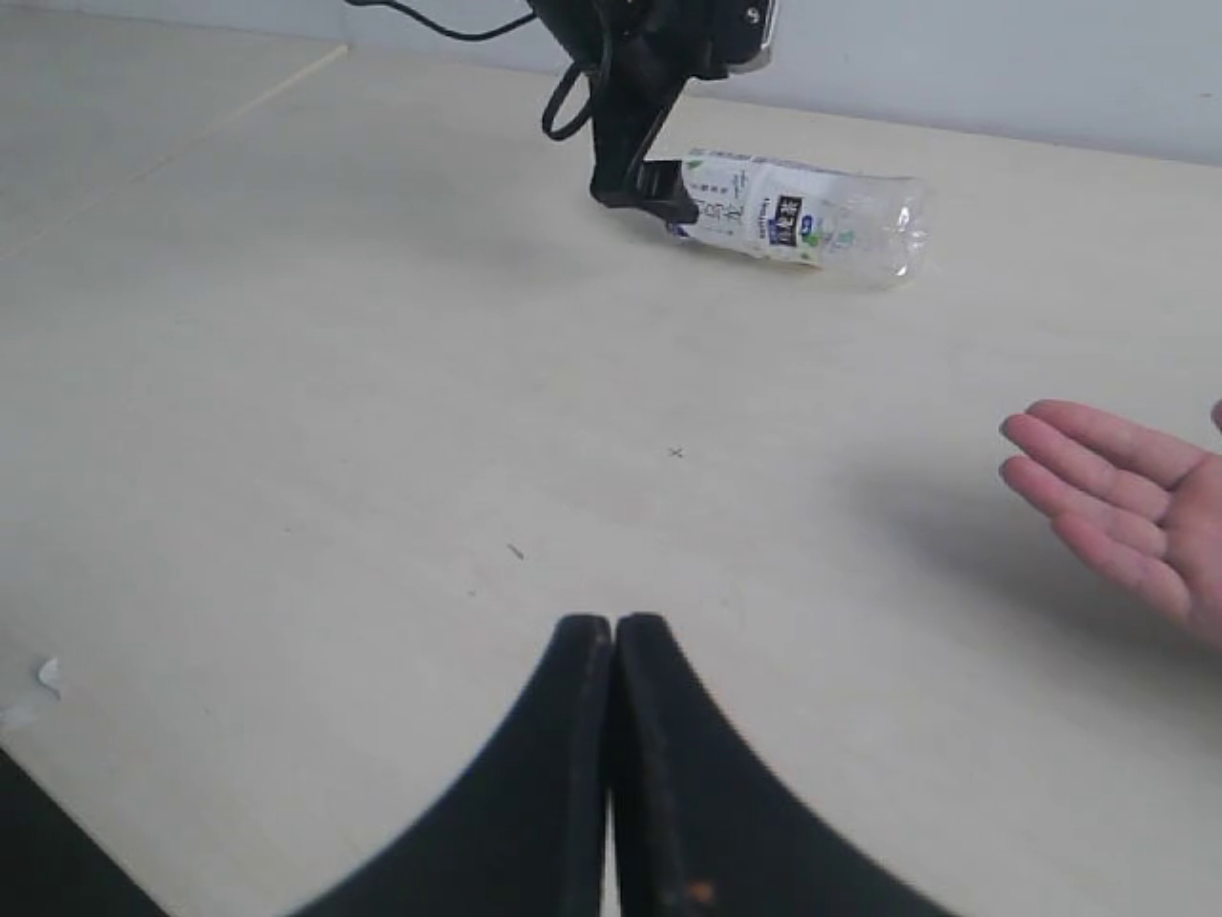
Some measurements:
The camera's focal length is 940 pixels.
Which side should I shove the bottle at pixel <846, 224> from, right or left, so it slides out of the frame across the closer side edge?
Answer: left
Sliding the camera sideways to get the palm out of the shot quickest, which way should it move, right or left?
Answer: left
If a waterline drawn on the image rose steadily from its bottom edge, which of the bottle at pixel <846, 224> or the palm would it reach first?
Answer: the palm
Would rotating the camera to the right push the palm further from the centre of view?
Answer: no
